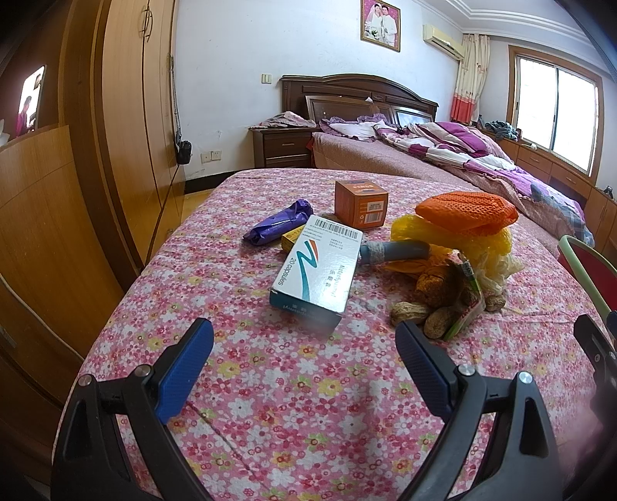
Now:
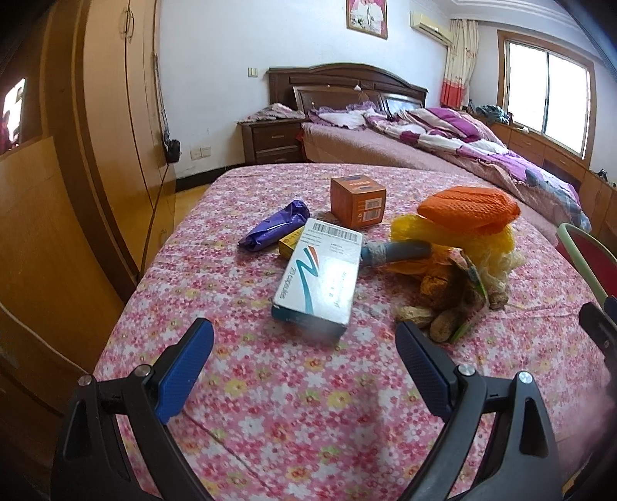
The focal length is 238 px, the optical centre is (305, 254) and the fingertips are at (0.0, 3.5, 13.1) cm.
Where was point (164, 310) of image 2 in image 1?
[166, 294]
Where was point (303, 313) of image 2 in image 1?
[299, 299]
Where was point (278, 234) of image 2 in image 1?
[282, 230]
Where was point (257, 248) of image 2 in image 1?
[260, 242]
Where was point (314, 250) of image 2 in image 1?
[315, 244]
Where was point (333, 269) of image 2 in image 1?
[331, 262]
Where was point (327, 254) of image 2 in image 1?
[327, 248]
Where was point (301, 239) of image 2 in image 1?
[302, 233]
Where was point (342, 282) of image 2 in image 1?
[339, 274]
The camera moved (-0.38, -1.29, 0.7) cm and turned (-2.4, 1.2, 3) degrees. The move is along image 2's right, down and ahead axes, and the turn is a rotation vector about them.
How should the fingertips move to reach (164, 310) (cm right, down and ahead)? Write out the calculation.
Match in image 1: (166, 294)
Lens distortion: too large to triangulate
Depth ≈ 16.6 cm
Right of the camera ≈ -11.6 cm
Down from the camera ≈ 4.5 cm
Offset = (right, down, depth) - fingertips = (-11.6, 4.5, 16.6) - (0.0, 3.5, 13.1) = (-11.6, 1.0, 3.5) cm
If I closed now, would that point be between the fingertips? no
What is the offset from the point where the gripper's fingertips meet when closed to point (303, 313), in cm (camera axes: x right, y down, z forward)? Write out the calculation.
Match in image 1: (299, 299)
Lens distortion: small
With the camera's turn undone = (299, 299) rotated by (2.4, -1.2, -3) degrees = (296, 289)
Shift in y = 289 - 313 = -24 px
Pixels from centre = 289 - 254 = 35 px
Depth = (focal length × move down - pixels from centre × move ahead) / shift = (238 × (-1.29) - 35 × 0.7) / (-24) = (-307.02 - 24.5) / (-24) = -331.52 / (-24) = 13.8 cm
Right of the camera = (x - centre x) × depth / focal length = (303 - 305) × 13.8 / 238 = -0.1 cm
Down from the camera = (y - centre y) × depth / focal length = (313 - 254) × 13.8 / 238 = 3.4 cm
Offset = (right, down, depth) - fingertips = (-0.1, 3.4, 13.8) - (0.0, 3.5, 13.1) = (-0.1, -0.1, 0.7) cm
If I closed now, would that point be between the fingertips? maybe
